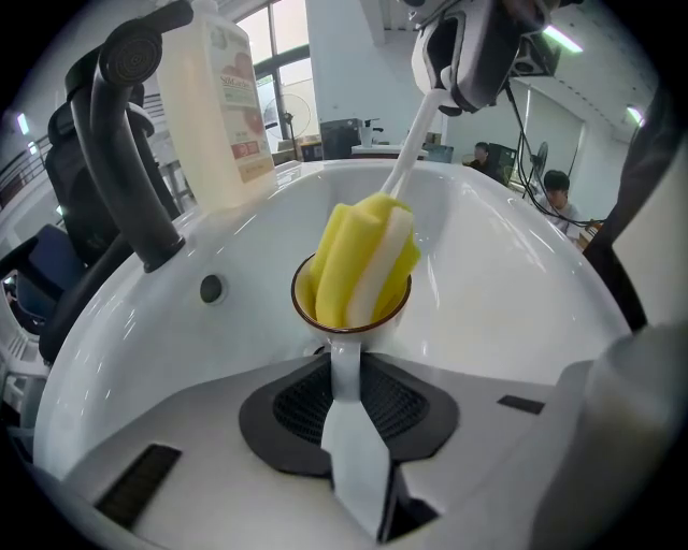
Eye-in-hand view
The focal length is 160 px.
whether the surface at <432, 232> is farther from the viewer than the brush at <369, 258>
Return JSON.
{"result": true}
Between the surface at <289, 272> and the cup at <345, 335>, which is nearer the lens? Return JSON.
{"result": "cup at <345, 335>"}
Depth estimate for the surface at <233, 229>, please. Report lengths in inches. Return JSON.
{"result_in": 5.0}
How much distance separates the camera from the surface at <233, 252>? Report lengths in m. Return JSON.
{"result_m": 0.125}
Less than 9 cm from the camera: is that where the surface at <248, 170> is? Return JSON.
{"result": false}
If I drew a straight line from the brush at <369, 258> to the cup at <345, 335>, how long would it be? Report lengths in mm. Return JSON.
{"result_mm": 51}
